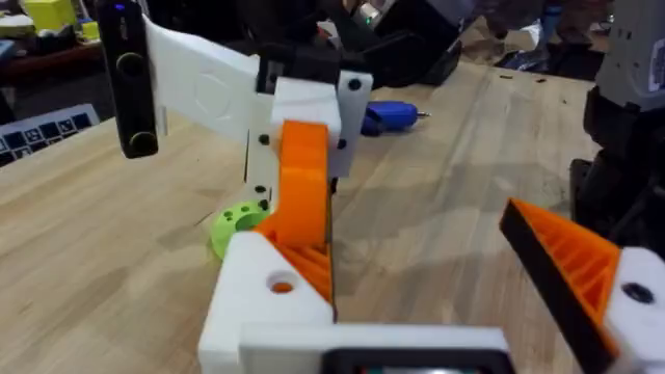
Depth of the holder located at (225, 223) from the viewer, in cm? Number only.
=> 40.2
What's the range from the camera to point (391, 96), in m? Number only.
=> 0.742
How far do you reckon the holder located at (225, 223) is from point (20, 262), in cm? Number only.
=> 20.6
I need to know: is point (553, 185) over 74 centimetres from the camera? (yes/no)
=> No
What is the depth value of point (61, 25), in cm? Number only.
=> 133.5
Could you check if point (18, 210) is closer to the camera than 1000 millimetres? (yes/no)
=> Yes
